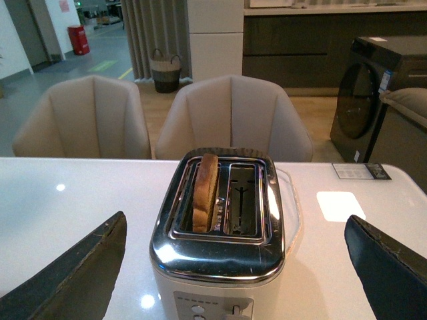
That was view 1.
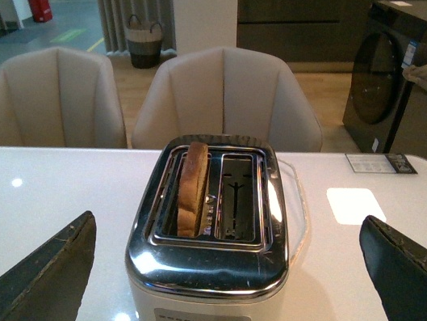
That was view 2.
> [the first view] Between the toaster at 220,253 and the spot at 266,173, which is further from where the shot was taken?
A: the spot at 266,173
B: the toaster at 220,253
A
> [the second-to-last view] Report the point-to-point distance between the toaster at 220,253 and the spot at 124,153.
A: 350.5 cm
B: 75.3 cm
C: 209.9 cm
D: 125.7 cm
B
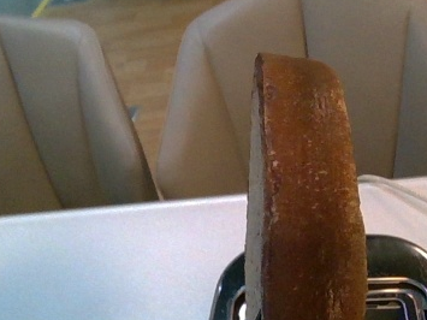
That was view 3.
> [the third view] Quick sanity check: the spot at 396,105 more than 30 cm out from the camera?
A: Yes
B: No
A
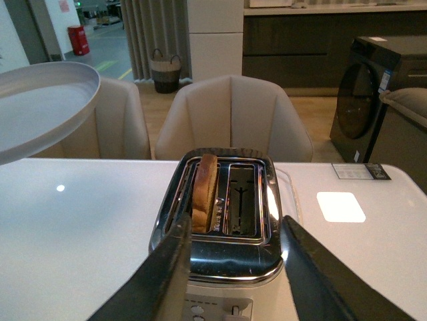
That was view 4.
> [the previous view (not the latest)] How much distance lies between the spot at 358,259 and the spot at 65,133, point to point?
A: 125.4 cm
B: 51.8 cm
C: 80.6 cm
C
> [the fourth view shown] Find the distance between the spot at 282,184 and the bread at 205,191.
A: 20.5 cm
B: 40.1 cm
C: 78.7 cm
B
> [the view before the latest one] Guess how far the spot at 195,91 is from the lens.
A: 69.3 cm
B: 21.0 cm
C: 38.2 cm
A
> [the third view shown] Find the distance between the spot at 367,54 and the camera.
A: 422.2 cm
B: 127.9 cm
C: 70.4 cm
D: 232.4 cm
C
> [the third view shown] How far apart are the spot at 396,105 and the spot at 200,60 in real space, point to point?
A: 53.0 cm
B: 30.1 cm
B
